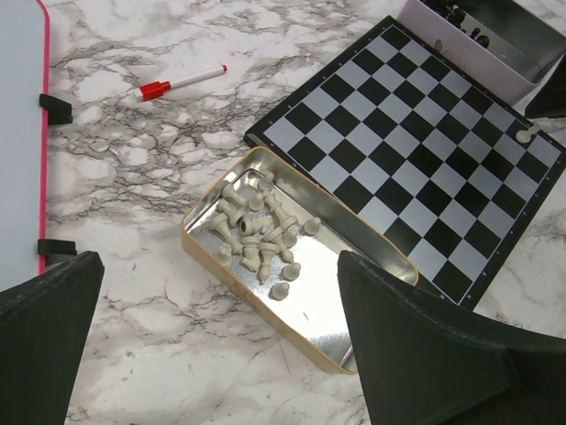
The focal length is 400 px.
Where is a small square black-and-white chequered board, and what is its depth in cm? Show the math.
Location: (392, 128)
Edges: (313, 77), (520, 234)
Apparent size = sqrt((520 - 313)^2 + (234 - 77)^2) = 260 px
Actual size ≈ 28.2 cm
Depth = focal length * actual size / apparent size = 400 * 28.2 / 260 = 43.4 cm
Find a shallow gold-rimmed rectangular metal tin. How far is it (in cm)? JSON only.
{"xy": [305, 317], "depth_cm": 36.5}
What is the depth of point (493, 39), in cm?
54.1
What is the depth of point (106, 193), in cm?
39.0
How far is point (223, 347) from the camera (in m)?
0.349
